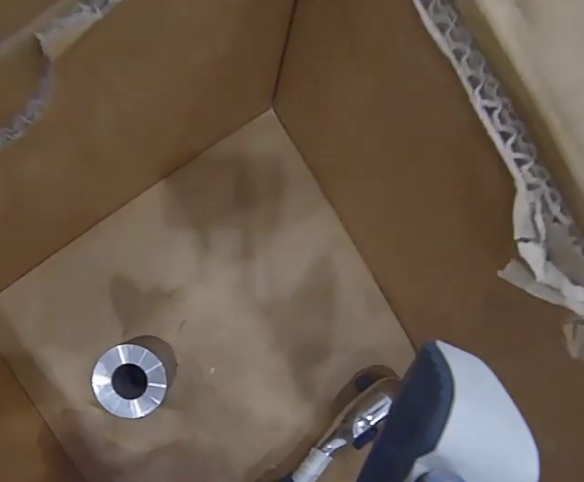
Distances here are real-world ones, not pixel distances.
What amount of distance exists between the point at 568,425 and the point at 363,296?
128 mm

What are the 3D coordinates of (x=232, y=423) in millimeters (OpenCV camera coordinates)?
(-35, 114, 255)

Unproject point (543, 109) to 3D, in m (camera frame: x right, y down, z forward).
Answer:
(0.057, -0.029, 0.119)

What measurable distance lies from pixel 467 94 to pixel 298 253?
0.157 meters

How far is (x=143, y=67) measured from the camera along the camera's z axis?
157 millimetres

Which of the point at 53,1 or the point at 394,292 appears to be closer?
the point at 53,1

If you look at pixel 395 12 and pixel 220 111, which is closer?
pixel 395 12

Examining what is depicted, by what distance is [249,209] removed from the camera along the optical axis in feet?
0.883

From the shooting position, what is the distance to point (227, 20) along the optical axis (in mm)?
167

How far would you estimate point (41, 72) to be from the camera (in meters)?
0.128

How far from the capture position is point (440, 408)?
0.281ft

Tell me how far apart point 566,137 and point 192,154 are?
0.186 meters

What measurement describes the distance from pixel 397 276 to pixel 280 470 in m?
0.135

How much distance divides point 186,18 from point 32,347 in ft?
0.674

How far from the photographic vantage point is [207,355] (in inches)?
10.14

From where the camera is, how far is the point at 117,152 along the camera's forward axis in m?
0.198

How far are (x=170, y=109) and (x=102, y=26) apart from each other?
0.068m

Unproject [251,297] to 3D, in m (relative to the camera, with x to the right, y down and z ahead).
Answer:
(-0.024, 0.038, 0.265)

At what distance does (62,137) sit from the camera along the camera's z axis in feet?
0.522

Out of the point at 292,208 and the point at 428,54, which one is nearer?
the point at 428,54

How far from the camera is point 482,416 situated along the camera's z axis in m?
0.087
